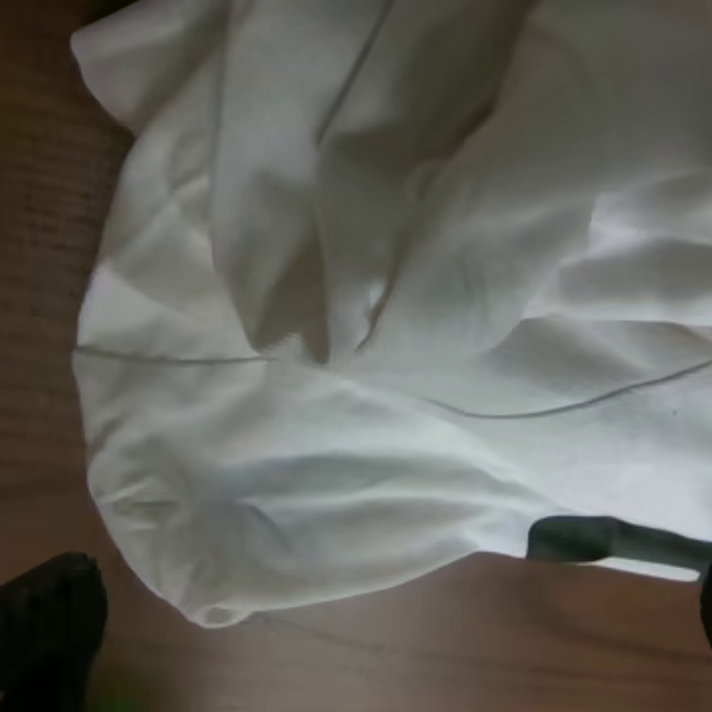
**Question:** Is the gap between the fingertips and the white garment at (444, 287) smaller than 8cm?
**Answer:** yes

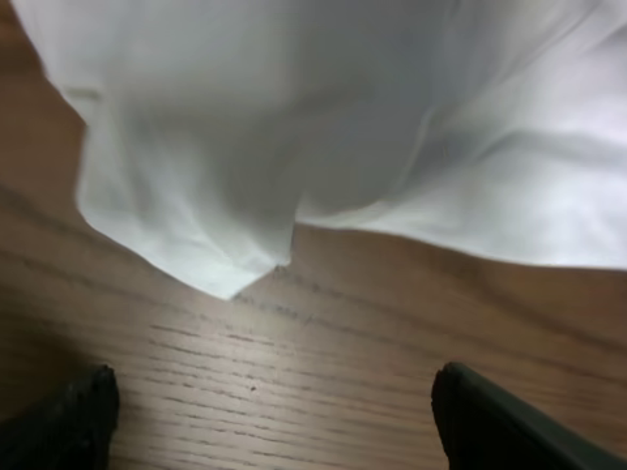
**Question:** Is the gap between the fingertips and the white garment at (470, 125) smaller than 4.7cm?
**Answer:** no

